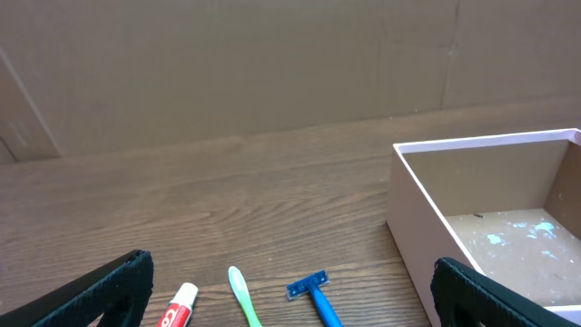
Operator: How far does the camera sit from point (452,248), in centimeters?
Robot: Relative to the camera, point (452,248) sits at a depth of 19.1 centimeters.
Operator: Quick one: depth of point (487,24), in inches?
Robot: From the viewpoint of this photo, point (487,24) is 21.8 inches away.
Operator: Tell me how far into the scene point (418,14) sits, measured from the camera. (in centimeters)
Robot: From the viewpoint of this photo, point (418,14) is 53.1 centimeters away.
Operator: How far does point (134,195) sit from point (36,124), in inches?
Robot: The segment joining point (36,124) and point (134,195) has a length of 11.8 inches.
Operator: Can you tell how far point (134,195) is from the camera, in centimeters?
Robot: The depth of point (134,195) is 45.7 centimeters.
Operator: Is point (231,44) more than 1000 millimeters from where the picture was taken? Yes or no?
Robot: No.
